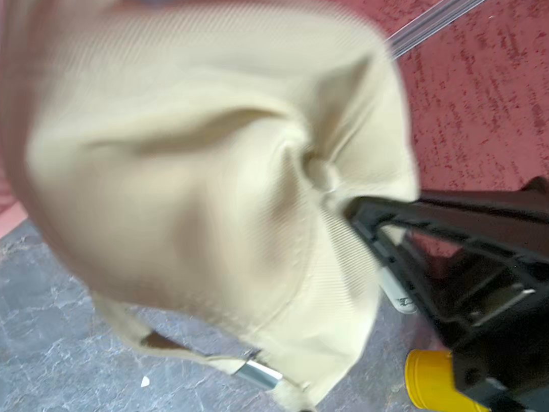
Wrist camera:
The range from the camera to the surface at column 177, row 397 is 321 millimetres.
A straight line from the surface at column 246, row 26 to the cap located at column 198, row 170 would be 39 millimetres long.
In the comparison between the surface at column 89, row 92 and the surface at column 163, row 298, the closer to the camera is the surface at column 89, row 92.
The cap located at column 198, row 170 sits 96 millimetres from the camera.
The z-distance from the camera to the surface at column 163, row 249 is 97 millimetres.
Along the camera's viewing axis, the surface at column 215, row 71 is 98 millimetres out.
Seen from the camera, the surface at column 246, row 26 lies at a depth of 97 millimetres.
